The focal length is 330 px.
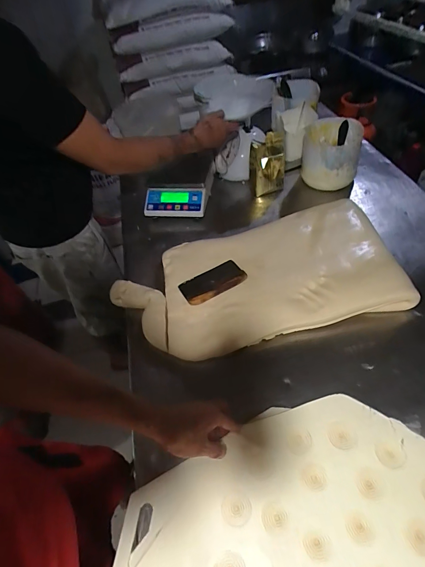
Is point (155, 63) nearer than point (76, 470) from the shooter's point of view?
No

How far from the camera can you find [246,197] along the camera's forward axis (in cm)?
101.9

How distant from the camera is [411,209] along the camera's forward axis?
3.060ft

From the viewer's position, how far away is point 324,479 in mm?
505

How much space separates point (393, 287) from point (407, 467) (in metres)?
0.338

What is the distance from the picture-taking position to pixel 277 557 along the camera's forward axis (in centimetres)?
45.2

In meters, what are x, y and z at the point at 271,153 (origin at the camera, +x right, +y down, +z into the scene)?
(0.166, -0.367, 0.938)

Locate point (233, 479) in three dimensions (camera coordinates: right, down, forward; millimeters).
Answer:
(33, 305, 517)

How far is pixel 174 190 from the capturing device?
3.203 feet

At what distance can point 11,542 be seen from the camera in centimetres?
29.0

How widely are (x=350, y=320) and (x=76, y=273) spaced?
0.851 meters

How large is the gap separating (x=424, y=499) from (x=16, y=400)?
56.4cm

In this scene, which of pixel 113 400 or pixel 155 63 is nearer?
pixel 113 400

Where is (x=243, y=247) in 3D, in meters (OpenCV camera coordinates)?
(0.077, -0.090, 0.836)

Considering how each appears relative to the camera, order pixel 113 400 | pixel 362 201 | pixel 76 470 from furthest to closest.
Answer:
pixel 362 201
pixel 76 470
pixel 113 400

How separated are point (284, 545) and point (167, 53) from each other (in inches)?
95.67

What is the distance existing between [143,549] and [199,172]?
0.811m

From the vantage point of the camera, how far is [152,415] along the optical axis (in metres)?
0.438

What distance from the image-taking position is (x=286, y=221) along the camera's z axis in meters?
0.890

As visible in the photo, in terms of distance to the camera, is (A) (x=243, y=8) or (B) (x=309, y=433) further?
(A) (x=243, y=8)

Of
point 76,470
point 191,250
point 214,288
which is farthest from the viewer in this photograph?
point 191,250

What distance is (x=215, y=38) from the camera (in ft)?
6.730

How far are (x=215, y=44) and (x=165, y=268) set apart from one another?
198.6 centimetres
